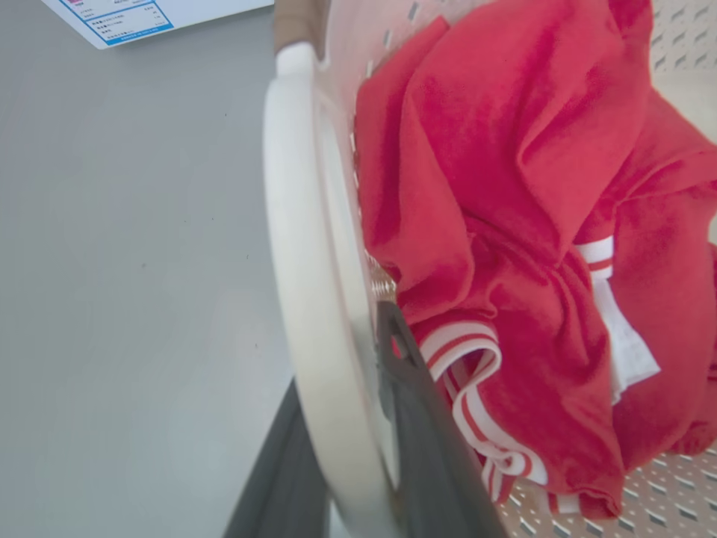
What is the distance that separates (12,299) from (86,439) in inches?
3.95

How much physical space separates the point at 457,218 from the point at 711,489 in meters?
0.153

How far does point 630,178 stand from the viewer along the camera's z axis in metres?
0.129

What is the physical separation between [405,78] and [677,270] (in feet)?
0.406

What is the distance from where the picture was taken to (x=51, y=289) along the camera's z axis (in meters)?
0.229

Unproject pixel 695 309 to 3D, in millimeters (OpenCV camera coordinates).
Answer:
(127, 16, 132)

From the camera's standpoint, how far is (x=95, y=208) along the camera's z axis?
0.225 metres

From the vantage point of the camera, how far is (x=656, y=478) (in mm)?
149

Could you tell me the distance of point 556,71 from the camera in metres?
0.117

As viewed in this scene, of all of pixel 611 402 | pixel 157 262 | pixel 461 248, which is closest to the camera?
pixel 461 248

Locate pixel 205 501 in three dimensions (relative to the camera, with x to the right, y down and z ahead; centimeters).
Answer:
(-9.4, 14.1, 22.6)

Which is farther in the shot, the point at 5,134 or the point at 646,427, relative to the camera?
the point at 5,134

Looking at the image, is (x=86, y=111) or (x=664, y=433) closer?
(x=664, y=433)

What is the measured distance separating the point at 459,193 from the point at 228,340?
0.164m

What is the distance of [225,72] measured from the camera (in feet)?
0.716

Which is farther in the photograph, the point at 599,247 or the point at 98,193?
the point at 98,193

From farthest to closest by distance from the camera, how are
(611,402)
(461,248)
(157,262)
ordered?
(157,262), (611,402), (461,248)

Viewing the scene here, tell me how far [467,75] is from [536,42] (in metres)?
0.028

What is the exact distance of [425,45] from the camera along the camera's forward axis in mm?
116

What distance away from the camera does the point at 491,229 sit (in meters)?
0.137

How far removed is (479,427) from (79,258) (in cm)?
24.5

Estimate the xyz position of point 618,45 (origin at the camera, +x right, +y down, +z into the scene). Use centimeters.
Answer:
(9.6, -8.3, 12.7)

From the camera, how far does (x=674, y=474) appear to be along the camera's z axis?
0.149 metres
